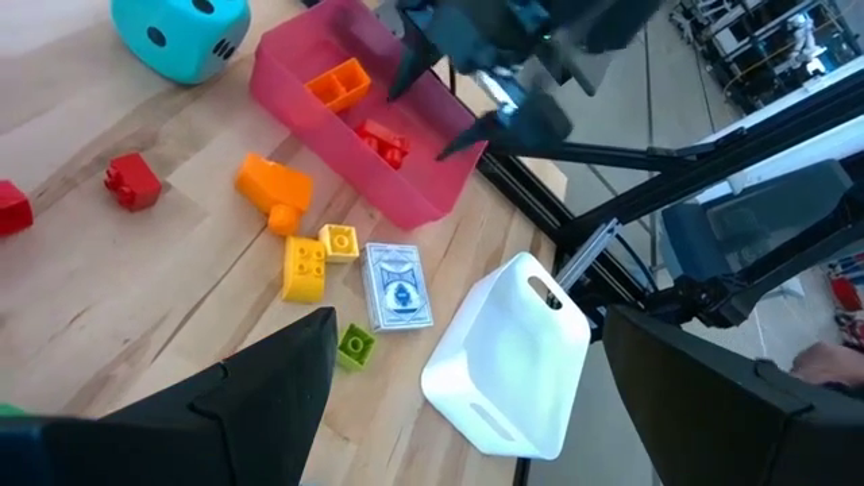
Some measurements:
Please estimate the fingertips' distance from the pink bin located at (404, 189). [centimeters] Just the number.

36

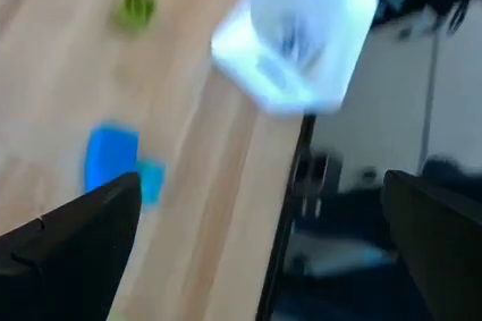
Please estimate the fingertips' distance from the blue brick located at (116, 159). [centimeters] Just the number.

21

